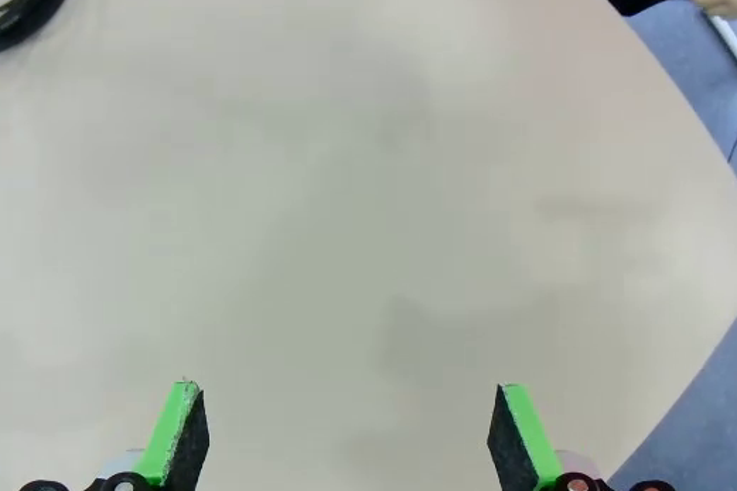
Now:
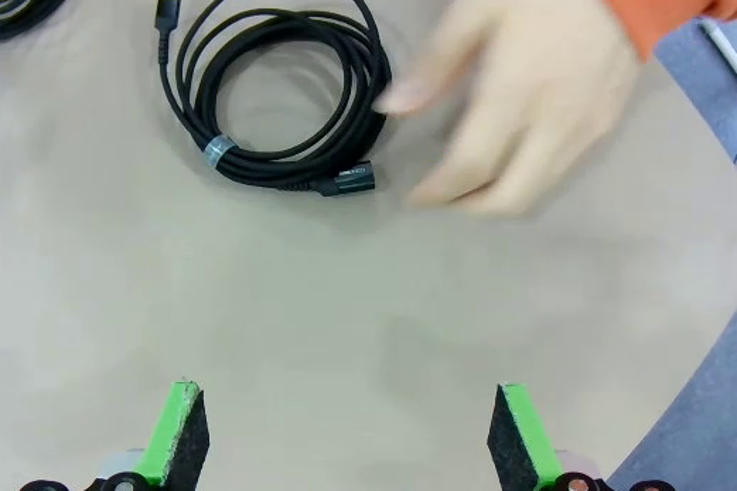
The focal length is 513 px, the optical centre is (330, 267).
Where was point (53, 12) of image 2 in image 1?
[46, 21]
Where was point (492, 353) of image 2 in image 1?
[492, 369]
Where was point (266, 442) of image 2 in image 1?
[272, 455]
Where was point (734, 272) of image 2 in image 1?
[731, 285]
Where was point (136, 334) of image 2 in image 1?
[142, 353]
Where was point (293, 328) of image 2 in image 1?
[297, 347]
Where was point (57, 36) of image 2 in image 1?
[51, 47]
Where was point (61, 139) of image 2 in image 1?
[59, 156]
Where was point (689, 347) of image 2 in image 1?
[684, 360]
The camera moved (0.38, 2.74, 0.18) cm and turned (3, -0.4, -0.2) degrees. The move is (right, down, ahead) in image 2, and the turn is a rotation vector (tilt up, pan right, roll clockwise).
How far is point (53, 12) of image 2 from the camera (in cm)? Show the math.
In image 1: (46, 21)
Lens distortion: too large to triangulate
Depth ≈ 30.0 cm
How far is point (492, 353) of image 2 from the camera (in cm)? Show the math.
In image 1: (492, 369)
Lens distortion: too large to triangulate
Depth ≈ 29.6 cm
